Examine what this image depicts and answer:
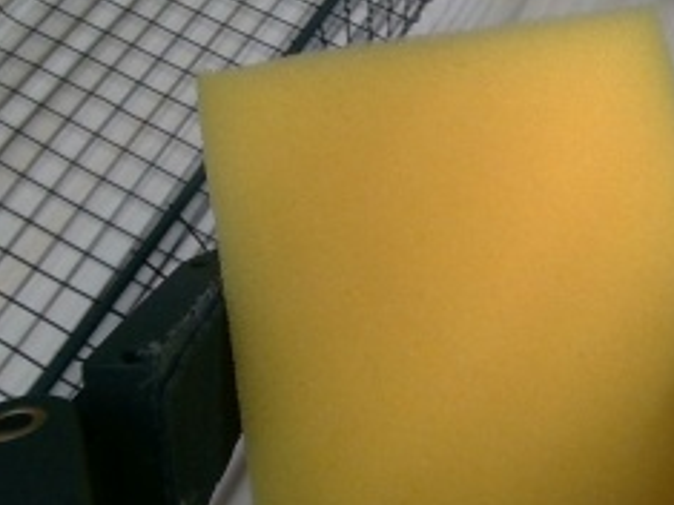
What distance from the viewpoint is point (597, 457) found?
0.07 m

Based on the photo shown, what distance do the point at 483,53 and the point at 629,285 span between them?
0.119 feet

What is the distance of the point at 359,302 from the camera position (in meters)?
0.08

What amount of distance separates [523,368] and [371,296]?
21 millimetres

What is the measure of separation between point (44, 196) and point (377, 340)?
20.1cm

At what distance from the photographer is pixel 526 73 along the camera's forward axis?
0.08 metres

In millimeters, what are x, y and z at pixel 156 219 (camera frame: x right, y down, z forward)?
(-65, -12, 237)

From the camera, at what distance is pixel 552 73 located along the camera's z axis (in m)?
0.08

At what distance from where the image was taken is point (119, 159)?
0.805 ft

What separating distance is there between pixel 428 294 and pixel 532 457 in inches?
0.92

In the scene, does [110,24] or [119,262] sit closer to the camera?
[119,262]

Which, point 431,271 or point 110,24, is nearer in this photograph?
point 431,271

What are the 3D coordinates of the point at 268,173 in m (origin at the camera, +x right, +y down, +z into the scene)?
(-0.009, -0.010, 0.083)

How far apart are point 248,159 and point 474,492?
50 mm

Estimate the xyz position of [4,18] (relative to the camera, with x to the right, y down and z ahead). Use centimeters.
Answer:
(-13.2, -9.5, 26.8)

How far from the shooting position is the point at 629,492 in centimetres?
7.2

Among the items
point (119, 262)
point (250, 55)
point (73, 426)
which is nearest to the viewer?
point (73, 426)

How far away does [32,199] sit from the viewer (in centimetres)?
24.3

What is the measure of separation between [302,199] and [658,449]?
0.179ft

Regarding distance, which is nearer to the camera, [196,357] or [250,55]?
[196,357]

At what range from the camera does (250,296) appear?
3.19 inches

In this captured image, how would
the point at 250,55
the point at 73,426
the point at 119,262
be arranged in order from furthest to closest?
the point at 250,55
the point at 119,262
the point at 73,426

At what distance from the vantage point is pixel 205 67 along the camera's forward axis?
0.26 metres
